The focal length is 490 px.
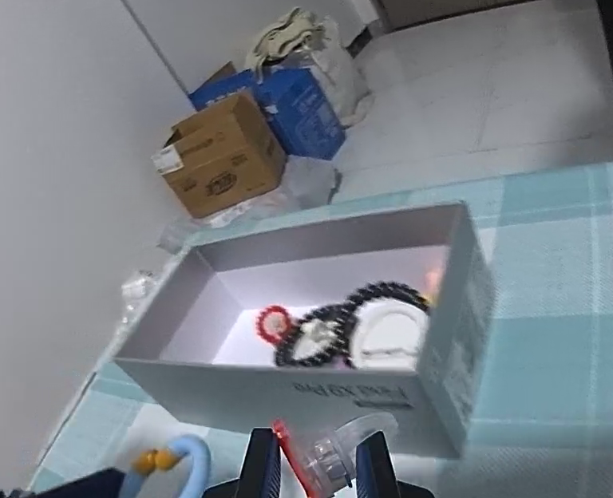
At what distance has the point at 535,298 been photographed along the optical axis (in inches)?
9.05

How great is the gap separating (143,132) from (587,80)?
126.1cm

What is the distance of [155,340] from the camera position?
0.283 meters

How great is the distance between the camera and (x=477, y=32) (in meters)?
1.891

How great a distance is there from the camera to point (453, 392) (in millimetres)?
181

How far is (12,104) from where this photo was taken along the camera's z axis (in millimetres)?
957

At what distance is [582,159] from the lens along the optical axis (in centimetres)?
95.7

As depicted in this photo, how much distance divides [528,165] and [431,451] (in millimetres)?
997

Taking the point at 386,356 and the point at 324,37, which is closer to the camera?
the point at 386,356

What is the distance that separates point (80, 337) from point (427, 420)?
1.073m

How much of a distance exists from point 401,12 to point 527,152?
163.0cm

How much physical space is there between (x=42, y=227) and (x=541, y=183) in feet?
3.411

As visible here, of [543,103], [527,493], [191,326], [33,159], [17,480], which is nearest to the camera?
[527,493]

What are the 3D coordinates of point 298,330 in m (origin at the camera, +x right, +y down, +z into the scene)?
(-0.005, 0.049, 0.292)

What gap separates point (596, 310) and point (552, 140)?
3.313 ft

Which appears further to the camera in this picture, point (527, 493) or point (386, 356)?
point (386, 356)

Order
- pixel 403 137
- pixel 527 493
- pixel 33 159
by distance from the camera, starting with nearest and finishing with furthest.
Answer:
pixel 527 493, pixel 33 159, pixel 403 137

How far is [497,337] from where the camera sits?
22.4 centimetres

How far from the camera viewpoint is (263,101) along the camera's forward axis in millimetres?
1315

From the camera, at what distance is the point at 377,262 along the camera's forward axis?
0.262m

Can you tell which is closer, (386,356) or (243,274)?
(386,356)

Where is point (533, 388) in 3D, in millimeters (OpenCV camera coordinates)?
(99, 58, 192)

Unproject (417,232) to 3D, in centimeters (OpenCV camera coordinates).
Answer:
(5.4, -0.9, 23.8)
